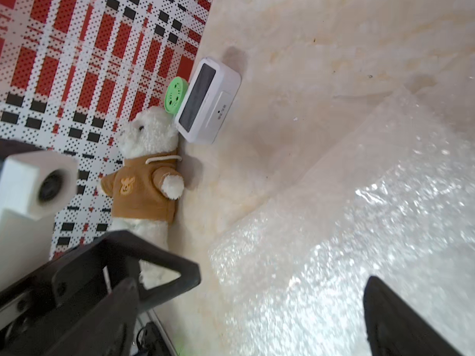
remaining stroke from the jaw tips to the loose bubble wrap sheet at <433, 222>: 10.5 cm
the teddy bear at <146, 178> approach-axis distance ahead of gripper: 33.5 cm
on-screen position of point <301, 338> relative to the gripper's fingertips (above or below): below
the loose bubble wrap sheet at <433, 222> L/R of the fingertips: right
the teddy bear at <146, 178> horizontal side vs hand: left
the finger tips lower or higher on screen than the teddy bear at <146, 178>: lower
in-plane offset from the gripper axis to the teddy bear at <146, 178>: 18.0 cm to the left, 16.4 cm down
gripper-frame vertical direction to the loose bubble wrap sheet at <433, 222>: down
